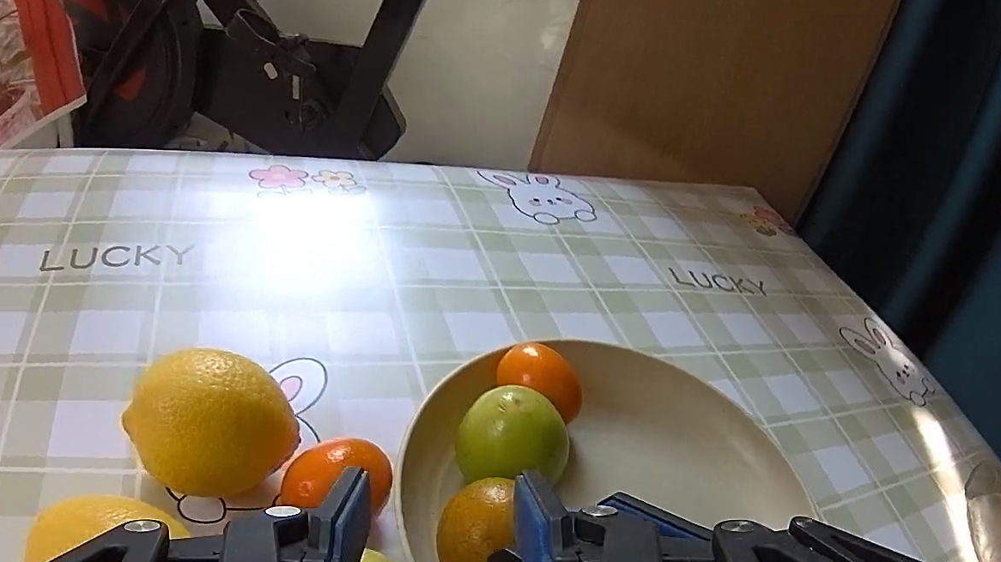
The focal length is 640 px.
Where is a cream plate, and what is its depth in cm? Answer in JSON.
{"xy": [654, 435], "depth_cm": 30.7}
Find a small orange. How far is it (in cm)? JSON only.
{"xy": [535, 365], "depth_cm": 28.2}
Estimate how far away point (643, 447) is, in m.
0.303
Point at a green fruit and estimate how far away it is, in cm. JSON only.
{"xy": [511, 432], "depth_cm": 24.0}
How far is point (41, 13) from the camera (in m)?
0.879
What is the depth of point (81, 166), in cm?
40.3
